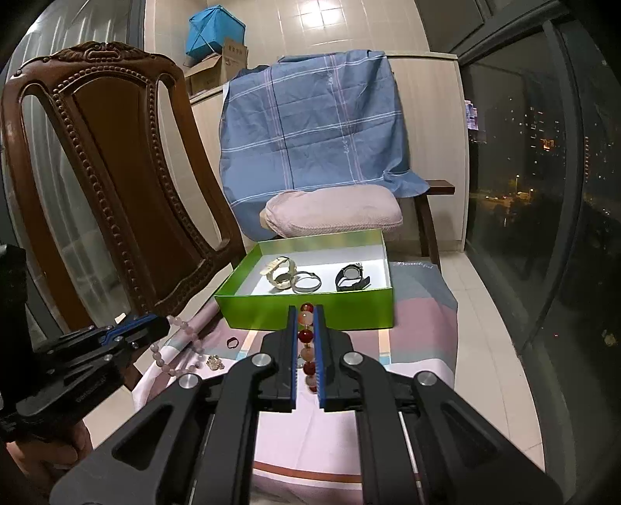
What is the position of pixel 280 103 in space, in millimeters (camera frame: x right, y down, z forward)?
(-129, -733, 1012)

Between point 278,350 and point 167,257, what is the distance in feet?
1.145

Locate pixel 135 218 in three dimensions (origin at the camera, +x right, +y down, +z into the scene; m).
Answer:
(-0.269, -0.053, 0.301)

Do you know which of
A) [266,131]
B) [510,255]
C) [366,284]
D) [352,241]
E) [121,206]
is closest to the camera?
[121,206]

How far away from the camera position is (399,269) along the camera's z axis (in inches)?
17.34

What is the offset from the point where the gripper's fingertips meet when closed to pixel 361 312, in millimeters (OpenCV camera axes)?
(75, 46, 188)

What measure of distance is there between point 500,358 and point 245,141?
1465 millimetres

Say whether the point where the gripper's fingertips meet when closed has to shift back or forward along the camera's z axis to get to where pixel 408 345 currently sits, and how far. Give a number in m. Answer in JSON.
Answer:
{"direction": "forward", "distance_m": 0.155}

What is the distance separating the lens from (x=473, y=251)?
107.0 centimetres

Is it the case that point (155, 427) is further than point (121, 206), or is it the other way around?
point (121, 206)

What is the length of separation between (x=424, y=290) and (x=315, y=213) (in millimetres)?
343

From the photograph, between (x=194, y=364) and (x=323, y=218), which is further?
(x=323, y=218)

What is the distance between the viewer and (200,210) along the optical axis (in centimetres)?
139.7

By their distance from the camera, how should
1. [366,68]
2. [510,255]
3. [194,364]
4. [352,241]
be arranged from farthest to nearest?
[366,68] → [510,255] → [352,241] → [194,364]

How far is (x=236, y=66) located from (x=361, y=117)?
0.938m

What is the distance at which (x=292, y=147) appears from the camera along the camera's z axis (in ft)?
3.589

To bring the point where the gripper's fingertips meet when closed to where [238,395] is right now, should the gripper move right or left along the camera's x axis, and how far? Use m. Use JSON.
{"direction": "left", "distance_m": 0.021}

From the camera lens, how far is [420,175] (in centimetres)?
106.2

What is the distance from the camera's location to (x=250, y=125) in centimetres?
108.3

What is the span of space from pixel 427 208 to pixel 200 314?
940mm

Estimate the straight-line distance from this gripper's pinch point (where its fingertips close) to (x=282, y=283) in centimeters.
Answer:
34.0

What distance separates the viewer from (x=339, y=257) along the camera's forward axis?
0.504 meters

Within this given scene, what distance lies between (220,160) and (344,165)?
0.624 meters

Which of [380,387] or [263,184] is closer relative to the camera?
[380,387]

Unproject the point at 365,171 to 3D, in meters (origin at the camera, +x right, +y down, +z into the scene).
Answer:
(0.278, -0.387, 1.070)

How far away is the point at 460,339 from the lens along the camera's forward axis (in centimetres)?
70.6

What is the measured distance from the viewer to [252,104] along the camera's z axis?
3.401 feet
